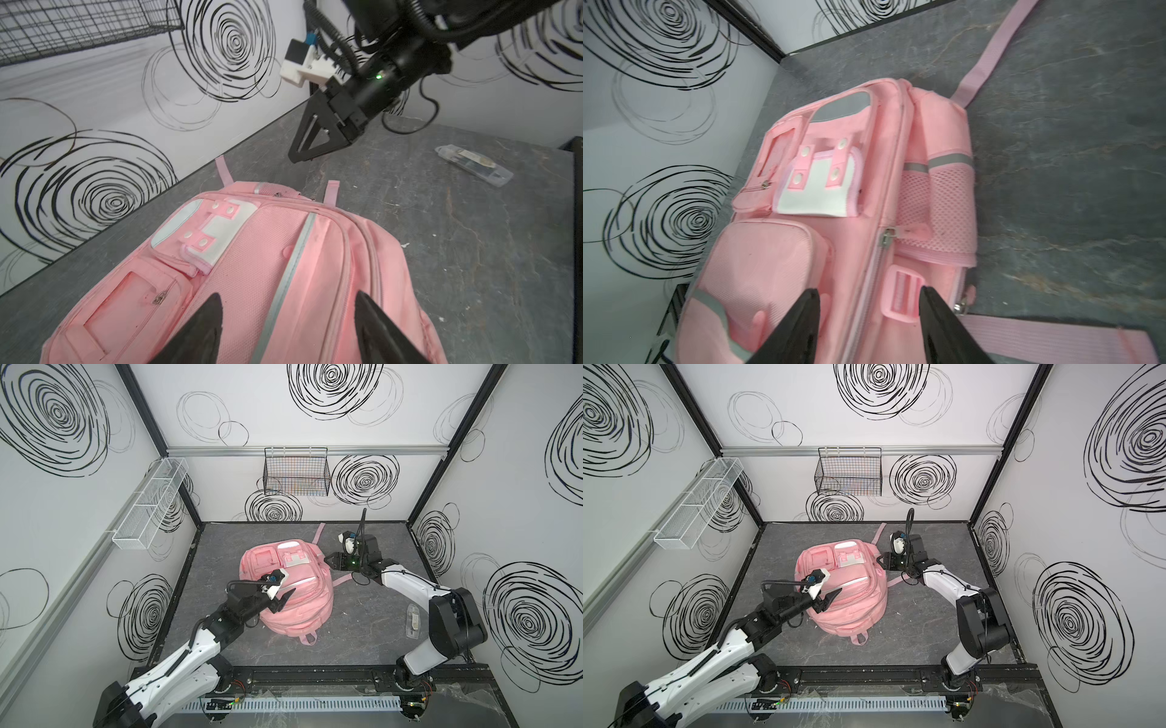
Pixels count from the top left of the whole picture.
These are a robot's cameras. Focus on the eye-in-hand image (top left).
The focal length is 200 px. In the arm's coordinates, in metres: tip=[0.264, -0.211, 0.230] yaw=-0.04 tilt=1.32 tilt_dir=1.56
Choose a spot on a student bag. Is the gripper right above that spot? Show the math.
Student bag: at (283, 268)
Spot straight below the gripper: (302, 351)
Error right in the picture ≈ -0.018 m
Error up in the picture ≈ 0.069 m
Picture right, in the arm's axes = (cos(yaw), sin(yaw)) = (cos(-0.04), sin(-0.04)) = (0.999, -0.040)
Picture up, in the arm's axes = (-sin(yaw), cos(yaw)) = (0.040, 0.999)
Move = error right · picture right + error up · picture up = -0.018 · (0.999, -0.040) + 0.069 · (0.040, 0.999) = (-0.015, 0.070) m
Goal = tip + move = (0.264, -0.211) + (-0.015, 0.070) = (0.249, -0.141) m
Distance to move = √((-0.015)² + 0.070²) = 0.072 m
Lined up (within 0.02 m)? 0.072 ≥ 0.02, so no
